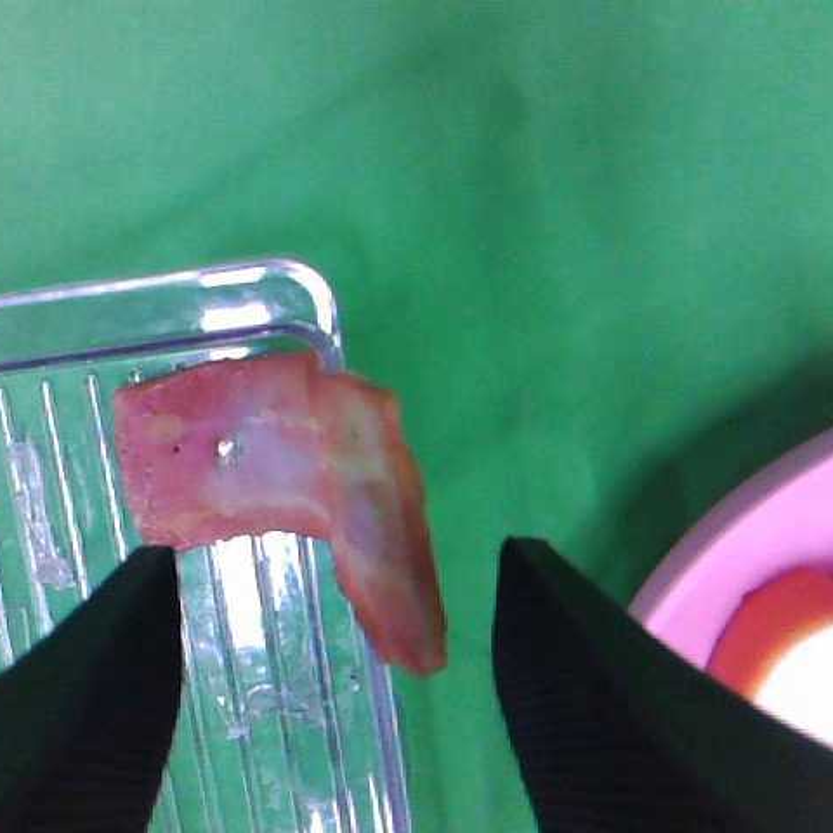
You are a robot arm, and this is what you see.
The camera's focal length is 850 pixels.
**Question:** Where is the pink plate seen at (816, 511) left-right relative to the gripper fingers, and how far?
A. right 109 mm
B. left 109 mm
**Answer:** A

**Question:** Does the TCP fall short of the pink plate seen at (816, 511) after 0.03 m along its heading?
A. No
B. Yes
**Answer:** B

